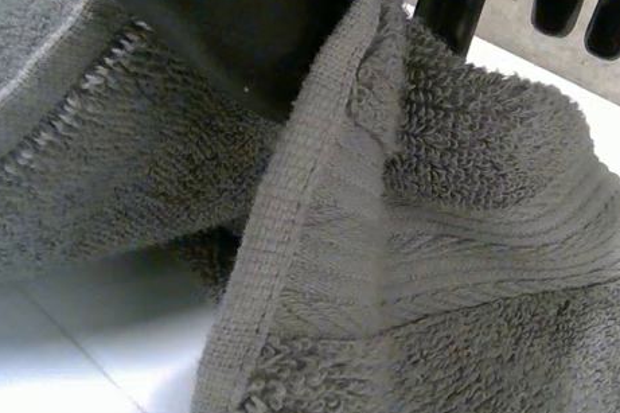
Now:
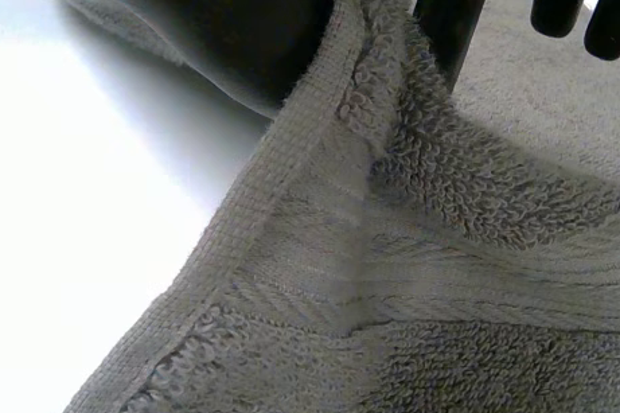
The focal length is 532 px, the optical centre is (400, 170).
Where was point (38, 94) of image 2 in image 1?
out of view
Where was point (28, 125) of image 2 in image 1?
out of view
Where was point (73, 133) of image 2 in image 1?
out of view
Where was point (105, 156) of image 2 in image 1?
out of view
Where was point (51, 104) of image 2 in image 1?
out of view
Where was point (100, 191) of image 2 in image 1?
out of view
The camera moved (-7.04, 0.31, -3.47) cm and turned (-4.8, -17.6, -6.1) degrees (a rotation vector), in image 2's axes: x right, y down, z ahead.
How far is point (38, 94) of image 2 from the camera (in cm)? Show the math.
Same point in image 1: out of view, so can't triangulate
Depth by eye ≈ 33.5 cm
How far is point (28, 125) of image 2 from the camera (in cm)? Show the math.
Same point in image 1: out of view, so can't triangulate
Depth by eye ≈ 31.9 cm
